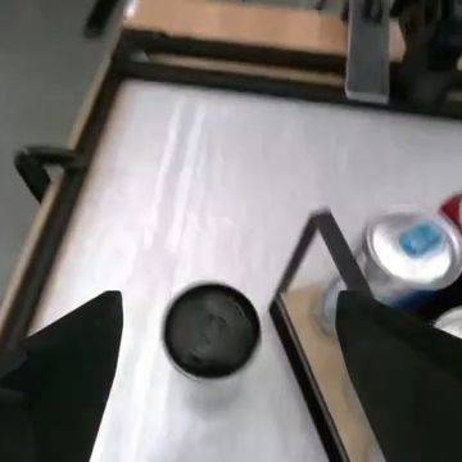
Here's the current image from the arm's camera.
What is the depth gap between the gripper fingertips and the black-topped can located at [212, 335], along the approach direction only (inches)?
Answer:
3.8 in
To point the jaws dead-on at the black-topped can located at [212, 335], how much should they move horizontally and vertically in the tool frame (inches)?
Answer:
0.1 in to the right and 2.9 in down
